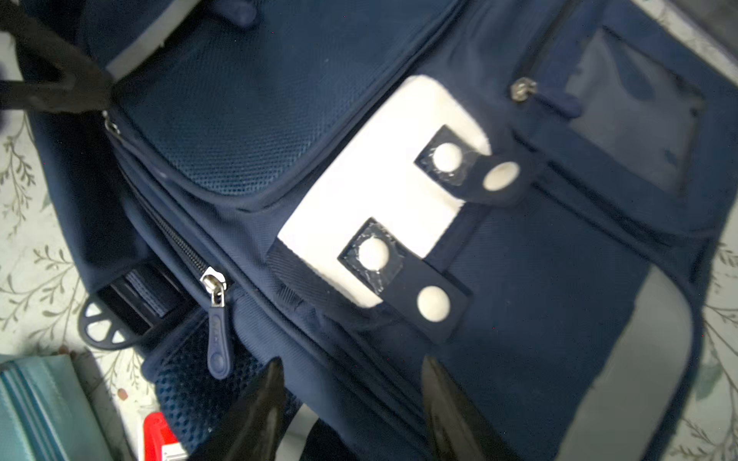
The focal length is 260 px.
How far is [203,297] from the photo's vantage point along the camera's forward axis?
12.7cm

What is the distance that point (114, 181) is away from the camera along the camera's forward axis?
0.137m

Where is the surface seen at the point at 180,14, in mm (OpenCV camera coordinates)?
(-89, -100, 132)

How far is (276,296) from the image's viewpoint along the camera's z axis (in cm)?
11.6

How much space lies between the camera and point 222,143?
12.4 cm

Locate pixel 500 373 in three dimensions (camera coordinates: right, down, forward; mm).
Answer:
(64, 62, 114)

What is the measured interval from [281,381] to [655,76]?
0.238 metres

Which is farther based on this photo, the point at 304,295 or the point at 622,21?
the point at 622,21

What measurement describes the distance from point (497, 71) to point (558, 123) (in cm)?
4.1

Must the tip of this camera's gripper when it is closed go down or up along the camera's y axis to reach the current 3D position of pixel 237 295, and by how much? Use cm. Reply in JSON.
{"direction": "up", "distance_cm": 1.9}

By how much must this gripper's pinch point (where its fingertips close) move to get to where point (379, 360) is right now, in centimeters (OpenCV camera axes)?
(1.1, 0.6, 2.0)

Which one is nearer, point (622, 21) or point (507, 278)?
point (507, 278)

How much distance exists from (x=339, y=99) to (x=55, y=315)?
244 mm

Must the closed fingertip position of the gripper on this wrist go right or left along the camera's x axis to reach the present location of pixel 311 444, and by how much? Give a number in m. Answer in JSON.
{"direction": "left", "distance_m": 0.020}

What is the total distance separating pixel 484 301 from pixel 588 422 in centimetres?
6.6

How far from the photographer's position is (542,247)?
0.120 metres

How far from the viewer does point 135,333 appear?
11.2 cm

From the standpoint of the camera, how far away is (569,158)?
0.129 meters

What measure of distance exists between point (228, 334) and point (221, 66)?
0.125 metres

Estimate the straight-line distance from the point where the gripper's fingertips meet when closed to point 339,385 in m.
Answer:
0.030

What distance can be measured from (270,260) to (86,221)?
89mm

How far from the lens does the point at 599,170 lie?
12.8 cm

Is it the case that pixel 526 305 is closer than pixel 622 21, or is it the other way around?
pixel 526 305

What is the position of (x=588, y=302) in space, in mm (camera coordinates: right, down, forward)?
(107, 34, 119)

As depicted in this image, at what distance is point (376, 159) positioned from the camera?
0.405 ft
